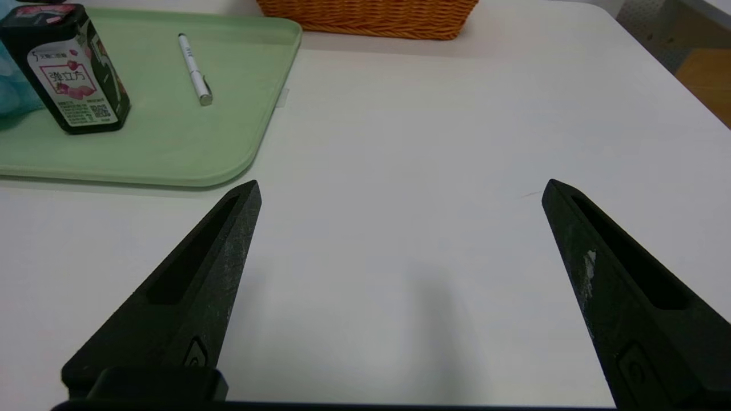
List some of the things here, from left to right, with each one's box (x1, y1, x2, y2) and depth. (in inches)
- green tray: [0, 9, 302, 187], 11.0 in
- black product box: [0, 4, 130, 134], 9.2 in
- white marker pen: [179, 33, 213, 106], 12.2 in

